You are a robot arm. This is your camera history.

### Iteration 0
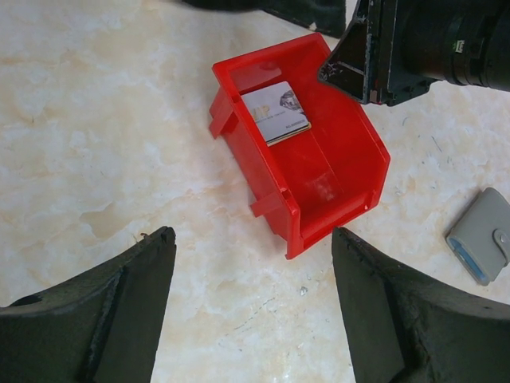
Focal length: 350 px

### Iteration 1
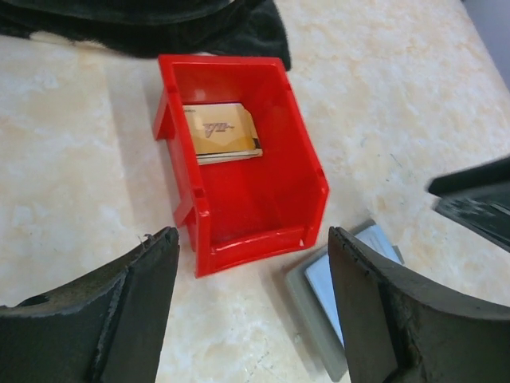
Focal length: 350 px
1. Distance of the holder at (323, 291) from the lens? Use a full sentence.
The holder at (323, 291) appears at a camera distance of 31.6 centimetres.
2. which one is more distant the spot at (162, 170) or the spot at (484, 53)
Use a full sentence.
In this photo, of the spot at (162, 170) and the spot at (484, 53), the more distant one is the spot at (484, 53).
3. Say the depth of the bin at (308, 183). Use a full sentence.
Measured from the camera, the bin at (308, 183) is 31.3 centimetres away.
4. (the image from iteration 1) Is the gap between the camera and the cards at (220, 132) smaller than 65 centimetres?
Yes
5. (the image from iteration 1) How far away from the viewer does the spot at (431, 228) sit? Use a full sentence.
The spot at (431, 228) is at a depth of 44.4 centimetres.
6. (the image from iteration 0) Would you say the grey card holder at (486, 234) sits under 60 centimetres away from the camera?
Yes
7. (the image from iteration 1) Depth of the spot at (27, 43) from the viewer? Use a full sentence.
Relative to the camera, the spot at (27, 43) sits at a depth of 32.1 centimetres.
